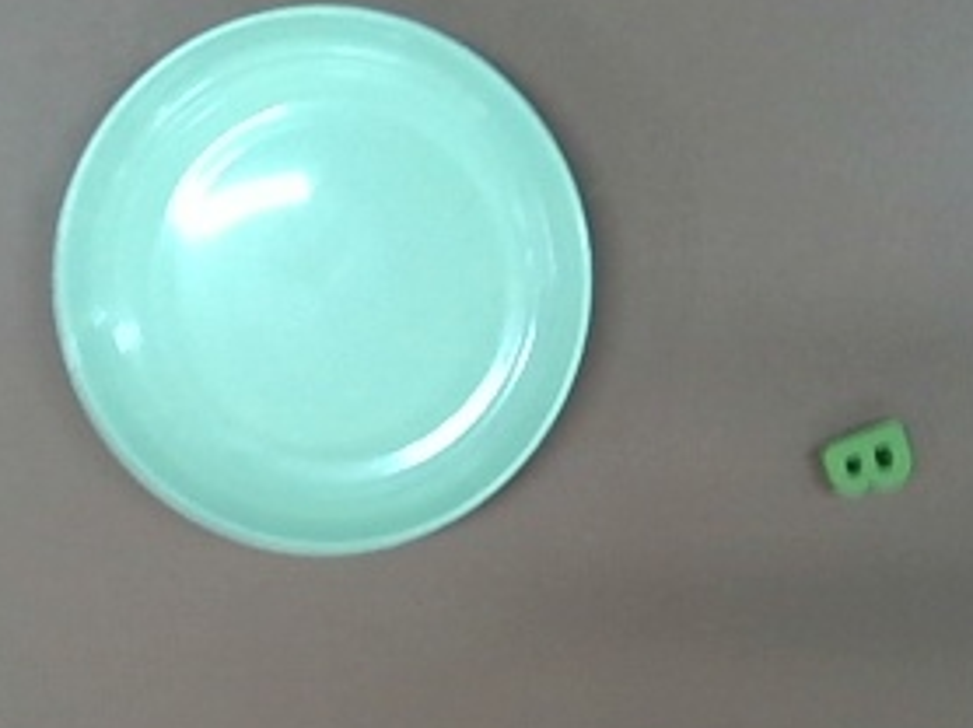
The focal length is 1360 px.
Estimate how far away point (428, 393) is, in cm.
52.8
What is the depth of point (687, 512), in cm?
54.2
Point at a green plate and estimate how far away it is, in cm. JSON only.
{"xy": [320, 267], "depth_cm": 52.0}
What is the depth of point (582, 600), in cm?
55.3
